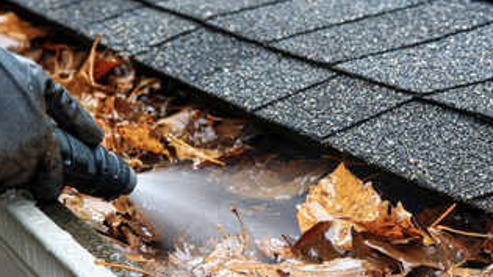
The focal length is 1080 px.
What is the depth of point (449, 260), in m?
0.609
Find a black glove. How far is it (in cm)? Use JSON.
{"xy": [2, 132], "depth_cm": 66.4}
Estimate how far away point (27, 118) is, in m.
0.673
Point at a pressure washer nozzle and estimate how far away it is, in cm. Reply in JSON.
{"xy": [94, 168], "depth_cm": 71.4}
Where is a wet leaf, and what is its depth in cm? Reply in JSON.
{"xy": [354, 210], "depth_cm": 65.3}
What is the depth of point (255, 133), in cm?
75.5
